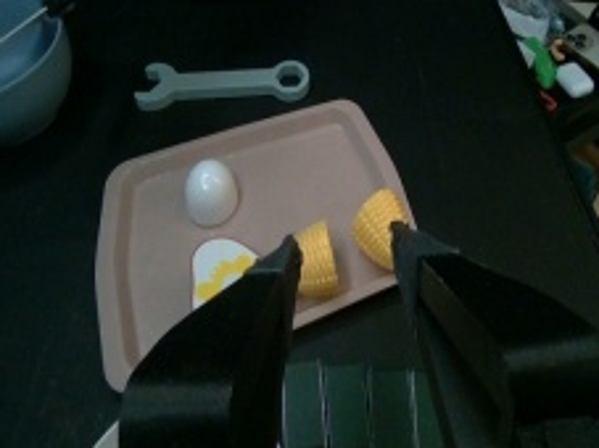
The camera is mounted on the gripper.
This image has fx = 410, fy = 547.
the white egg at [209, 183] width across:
4 cm
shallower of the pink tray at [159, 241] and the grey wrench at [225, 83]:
the pink tray
